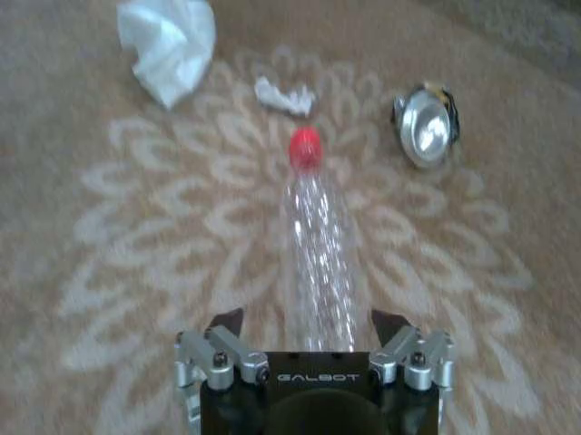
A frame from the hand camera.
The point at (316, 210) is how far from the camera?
10.5 inches from the camera.
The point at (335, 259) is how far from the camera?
9.7 inches from the camera.
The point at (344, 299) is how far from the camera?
9.1 inches from the camera.
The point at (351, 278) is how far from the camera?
9.6 inches from the camera.
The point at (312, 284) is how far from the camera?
9.3 inches from the camera.
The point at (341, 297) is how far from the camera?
9.1 inches from the camera.
